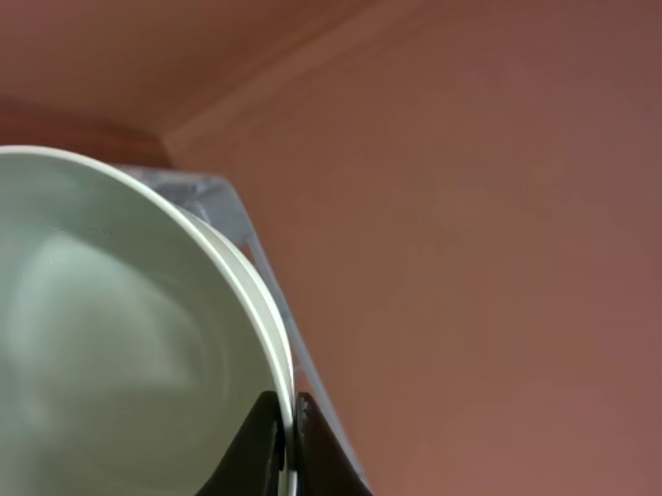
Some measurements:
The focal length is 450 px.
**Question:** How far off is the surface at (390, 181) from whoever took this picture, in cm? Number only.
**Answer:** 51.2

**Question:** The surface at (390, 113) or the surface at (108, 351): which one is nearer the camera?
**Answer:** surface at (108, 351)

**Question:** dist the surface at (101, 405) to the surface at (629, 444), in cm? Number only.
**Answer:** 52.7

